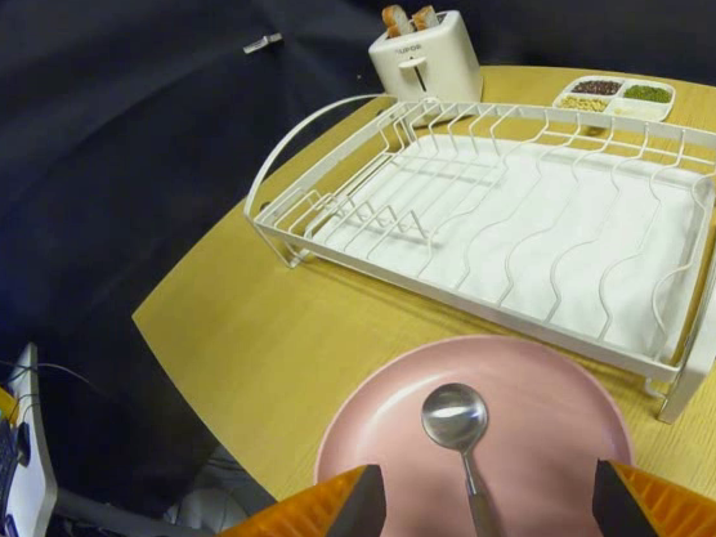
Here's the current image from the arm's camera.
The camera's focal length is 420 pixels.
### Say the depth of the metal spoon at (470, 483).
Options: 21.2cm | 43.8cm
21.2cm

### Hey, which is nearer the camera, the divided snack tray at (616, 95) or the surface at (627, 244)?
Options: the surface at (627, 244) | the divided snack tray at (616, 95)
the surface at (627, 244)

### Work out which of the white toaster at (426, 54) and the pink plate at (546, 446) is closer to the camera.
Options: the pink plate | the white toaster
the pink plate

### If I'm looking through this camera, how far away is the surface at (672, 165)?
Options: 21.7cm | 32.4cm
32.4cm

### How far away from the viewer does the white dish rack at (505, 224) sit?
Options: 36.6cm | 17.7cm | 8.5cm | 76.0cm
36.6cm

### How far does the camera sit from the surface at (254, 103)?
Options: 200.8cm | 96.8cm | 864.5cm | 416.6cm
96.8cm

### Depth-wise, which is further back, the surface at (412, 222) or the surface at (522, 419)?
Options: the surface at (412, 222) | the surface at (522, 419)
the surface at (412, 222)

